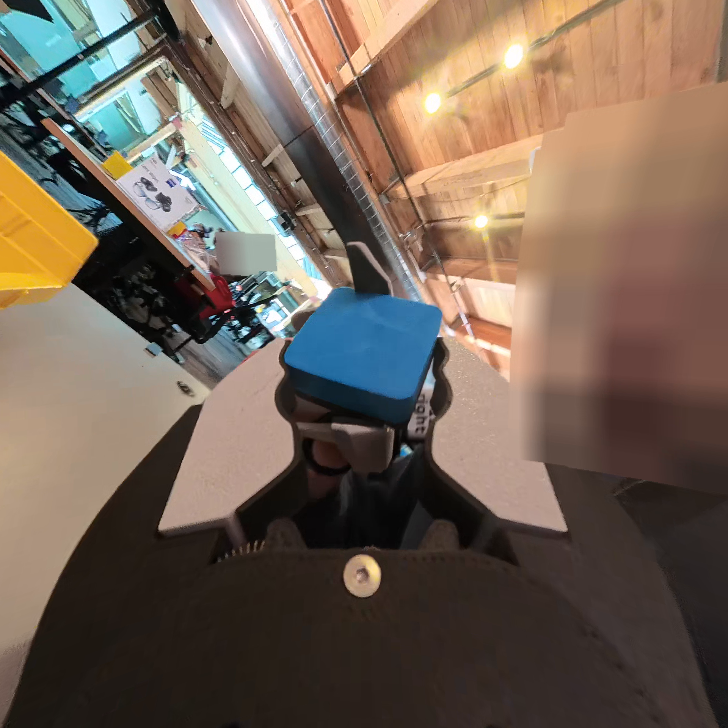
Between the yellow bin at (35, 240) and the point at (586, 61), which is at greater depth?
point at (586, 61)
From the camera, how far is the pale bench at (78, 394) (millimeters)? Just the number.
280
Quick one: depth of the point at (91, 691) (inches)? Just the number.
1.5
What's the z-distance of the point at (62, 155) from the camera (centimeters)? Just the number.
120.3
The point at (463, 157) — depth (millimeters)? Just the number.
3190
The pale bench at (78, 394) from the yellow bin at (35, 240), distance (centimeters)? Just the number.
14.6
